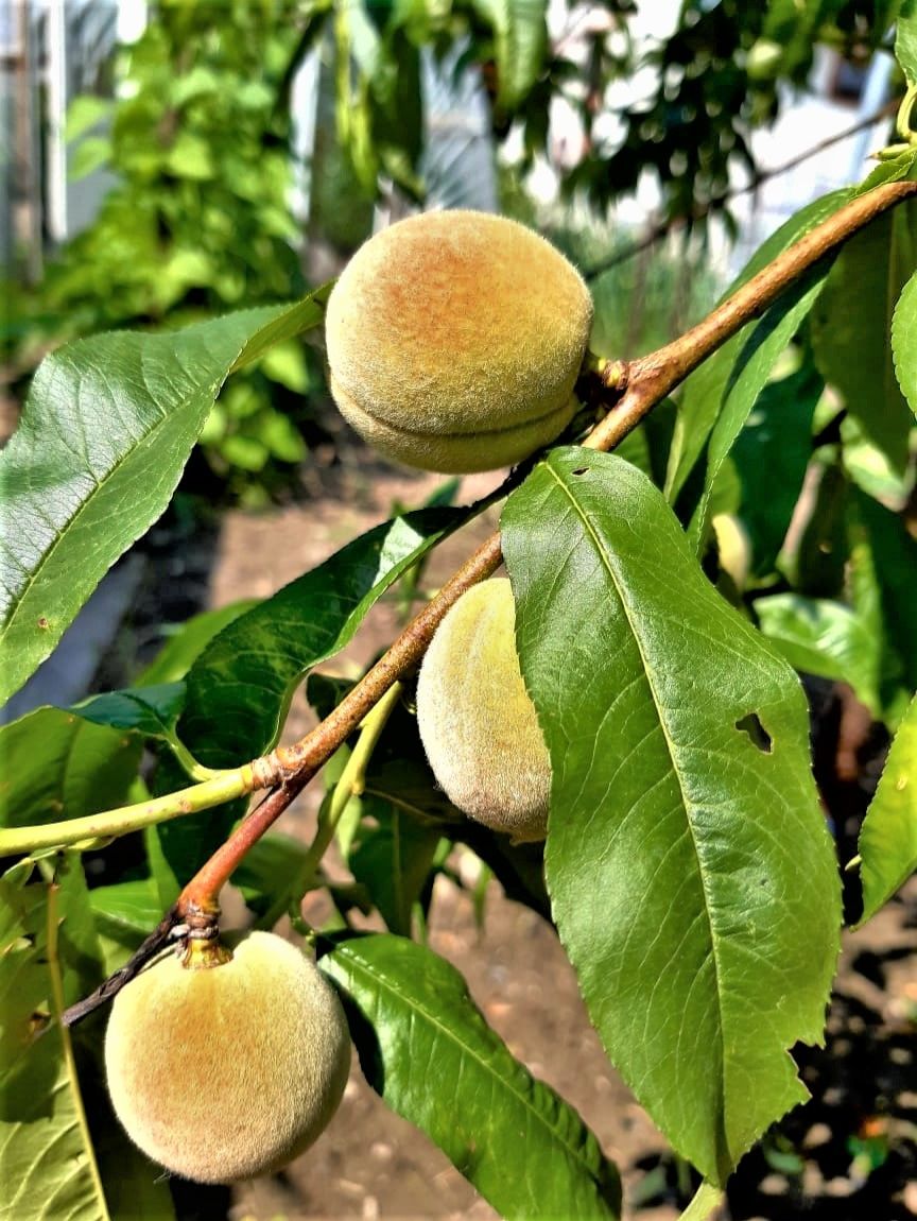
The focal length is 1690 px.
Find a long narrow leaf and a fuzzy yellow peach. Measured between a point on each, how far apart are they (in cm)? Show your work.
Long narrow leaf: at (674, 808), depth ≈ 26.1 cm
Fuzzy yellow peach: at (484, 717), depth ≈ 28.4 cm
Difference in the image plane ≈ 3.2 cm
Depth difference = 28.4 - 26.1 = 2.3 cm
Straight-line distance = √(difference in the image plane² + depth difference²) = √(3.2² + 2.3²) = 3.9 cm
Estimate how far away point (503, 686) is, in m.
0.283
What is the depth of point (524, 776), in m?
0.283
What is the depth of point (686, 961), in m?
0.258
